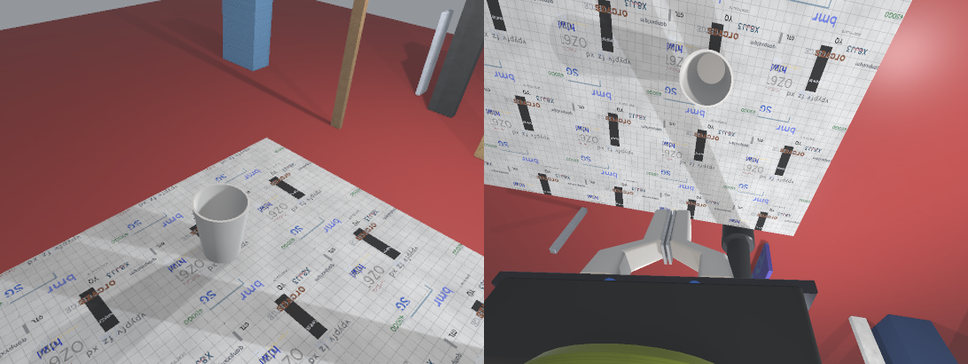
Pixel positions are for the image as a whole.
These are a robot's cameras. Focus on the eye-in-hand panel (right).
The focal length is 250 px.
The distance between the lens and the cup seen at (706, 78) is 446 mm.
Of the surface at (527, 42) and the surface at (520, 260), nearest the camera position is the surface at (527, 42).
The surface at (765, 94) lies at roughly 464 mm from the camera.
The surface at (712, 185) appears at a camera distance of 578 mm.
Measured from the camera, the surface at (655, 178) is 570 mm away.
Between the surface at (503, 190) and the surface at (845, 313), the lens is nearest to the surface at (503, 190).
A straight line from the cup seen at (706, 78) to the surface at (503, 190) would be 2045 mm long.
The distance separating the surface at (712, 185) and the surface at (655, 178) is roughly 135 mm.
